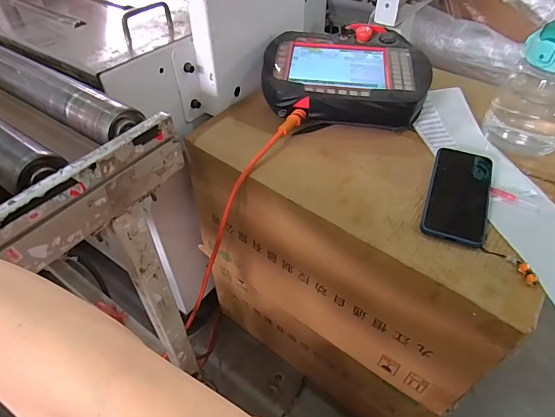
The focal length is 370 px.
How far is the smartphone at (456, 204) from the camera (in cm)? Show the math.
Edge pixels: (470, 153), (450, 241)
True span across the line of sight ≈ 12.4 cm
Span in the image = √((470 − 450)² + (241 − 153)²) = 90 px
Depth = focal length × true span ÷ span in the image = 370 × 12.4 ÷ 90 = 51.0 cm
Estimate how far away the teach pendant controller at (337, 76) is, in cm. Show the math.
Edge pixels: (262, 66), (431, 81)
True span across the line of sight ≈ 30.1 cm
Span in the image = √((431 − 262)² + (81 − 66)²) = 170 px
Depth = focal length × true span ÷ span in the image = 370 × 30.1 ÷ 170 = 65.5 cm
